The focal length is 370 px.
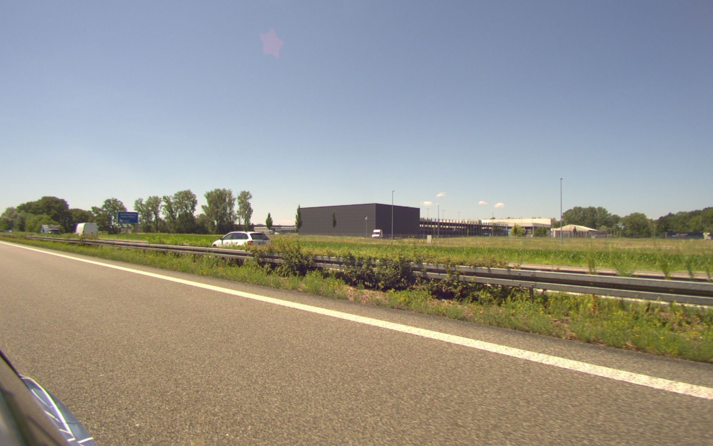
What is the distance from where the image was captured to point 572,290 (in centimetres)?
626

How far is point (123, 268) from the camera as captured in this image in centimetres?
1436

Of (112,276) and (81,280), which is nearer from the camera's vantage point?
(81,280)

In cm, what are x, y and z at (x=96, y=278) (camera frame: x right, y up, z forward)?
(-799, -165, 1131)

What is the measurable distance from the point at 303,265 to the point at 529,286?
5968mm

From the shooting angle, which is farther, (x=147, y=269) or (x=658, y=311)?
(x=147, y=269)

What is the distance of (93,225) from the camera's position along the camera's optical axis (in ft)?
181

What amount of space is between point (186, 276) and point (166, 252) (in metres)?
6.63

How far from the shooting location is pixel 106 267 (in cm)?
1467

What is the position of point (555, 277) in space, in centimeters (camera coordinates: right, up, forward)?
(339, -90, 641)

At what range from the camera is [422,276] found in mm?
8192

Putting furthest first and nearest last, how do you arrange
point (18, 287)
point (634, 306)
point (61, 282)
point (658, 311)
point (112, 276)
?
point (112, 276) > point (61, 282) > point (18, 287) > point (634, 306) > point (658, 311)

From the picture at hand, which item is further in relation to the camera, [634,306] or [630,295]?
[634,306]

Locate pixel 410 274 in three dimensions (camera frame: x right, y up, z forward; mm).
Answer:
(1208, -1133, 8351)

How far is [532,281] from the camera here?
6.70 m

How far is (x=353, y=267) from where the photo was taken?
947cm

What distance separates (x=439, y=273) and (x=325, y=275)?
3706 mm

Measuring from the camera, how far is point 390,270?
8.61 metres

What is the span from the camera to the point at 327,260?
10068mm

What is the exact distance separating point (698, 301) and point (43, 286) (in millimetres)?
13642

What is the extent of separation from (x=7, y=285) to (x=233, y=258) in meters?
6.05

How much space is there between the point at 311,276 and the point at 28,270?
11327 millimetres

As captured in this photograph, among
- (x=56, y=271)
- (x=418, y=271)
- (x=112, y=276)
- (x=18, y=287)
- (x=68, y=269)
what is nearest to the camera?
(x=418, y=271)
